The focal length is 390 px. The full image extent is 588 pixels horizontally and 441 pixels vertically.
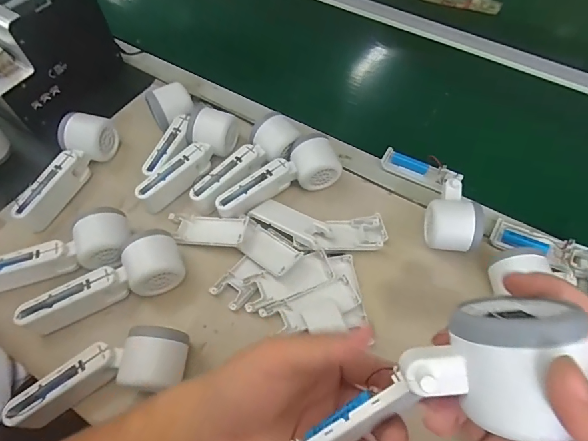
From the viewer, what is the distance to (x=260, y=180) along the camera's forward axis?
1.577ft

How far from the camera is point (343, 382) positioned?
275 mm

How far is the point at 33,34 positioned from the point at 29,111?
10.2cm

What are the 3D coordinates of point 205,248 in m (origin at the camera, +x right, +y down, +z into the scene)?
(-0.106, 0.033, 0.467)

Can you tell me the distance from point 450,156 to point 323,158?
0.38 metres

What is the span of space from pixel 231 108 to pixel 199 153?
142 mm

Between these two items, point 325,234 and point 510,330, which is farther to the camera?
point 325,234

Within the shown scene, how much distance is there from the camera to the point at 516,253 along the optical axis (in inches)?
16.27

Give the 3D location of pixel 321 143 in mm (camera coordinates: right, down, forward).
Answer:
(34, -97, 493)

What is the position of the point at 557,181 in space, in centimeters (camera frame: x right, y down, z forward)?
(44.4, -6.6, 65.7)

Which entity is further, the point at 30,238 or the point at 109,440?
the point at 30,238

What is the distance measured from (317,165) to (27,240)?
378mm

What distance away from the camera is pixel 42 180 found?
1.565ft

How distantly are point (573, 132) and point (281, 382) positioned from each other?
66.2 centimetres

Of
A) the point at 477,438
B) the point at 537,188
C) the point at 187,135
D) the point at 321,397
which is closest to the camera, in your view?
the point at 477,438

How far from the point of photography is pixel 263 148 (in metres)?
0.51

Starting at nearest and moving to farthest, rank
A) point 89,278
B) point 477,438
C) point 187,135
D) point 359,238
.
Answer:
1. point 477,438
2. point 89,278
3. point 359,238
4. point 187,135

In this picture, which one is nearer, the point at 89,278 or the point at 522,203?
the point at 89,278

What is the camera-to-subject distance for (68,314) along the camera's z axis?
0.41 m

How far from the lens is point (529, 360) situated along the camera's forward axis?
0.530 feet

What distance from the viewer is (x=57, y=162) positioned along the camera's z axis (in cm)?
48.6

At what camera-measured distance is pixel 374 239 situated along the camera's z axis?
0.47 m

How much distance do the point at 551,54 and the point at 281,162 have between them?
0.88 m
